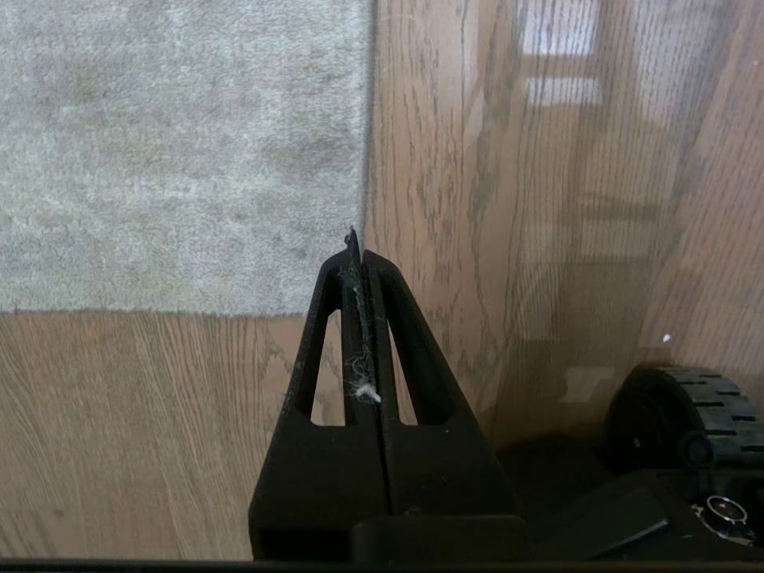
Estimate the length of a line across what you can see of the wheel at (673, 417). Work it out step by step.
True span ≈ 13.5 cm
Edges: (607, 419), (758, 415)
Apparent span = √((758 − 607)² + (419 − 415)²) = 151 px
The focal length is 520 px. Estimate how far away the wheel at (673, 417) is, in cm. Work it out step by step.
Depth = focal length × true span / apparent span = 520 × 13.5 / 151 = 46.5 cm
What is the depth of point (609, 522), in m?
0.32
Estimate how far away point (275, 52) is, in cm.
40.2
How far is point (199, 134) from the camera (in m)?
0.43
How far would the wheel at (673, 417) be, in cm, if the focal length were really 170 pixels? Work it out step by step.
Depth = focal length × true span / apparent span = 170 × 13.5 / 151 = 15.2 cm
